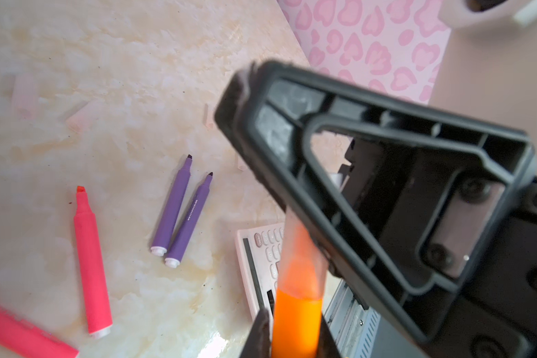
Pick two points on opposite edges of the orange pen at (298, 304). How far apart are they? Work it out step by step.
Actual size ≈ 1.4 cm
Endpoints: (275, 302), (321, 307)
Size in pixels = √((321 - 275)² + (307 - 302)²) = 46 px
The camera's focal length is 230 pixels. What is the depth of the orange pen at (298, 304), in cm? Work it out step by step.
Distance from the camera = focal length · actual size / size in pixels = 230 · 1.4 / 46 = 7.0 cm
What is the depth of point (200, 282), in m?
0.263
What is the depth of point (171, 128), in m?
0.303
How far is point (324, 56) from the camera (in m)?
0.735
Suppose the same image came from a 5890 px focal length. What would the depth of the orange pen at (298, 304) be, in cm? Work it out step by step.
Distance from the camera = focal length · actual size / size in pixels = 5890 · 1.4 / 46 = 179.3 cm
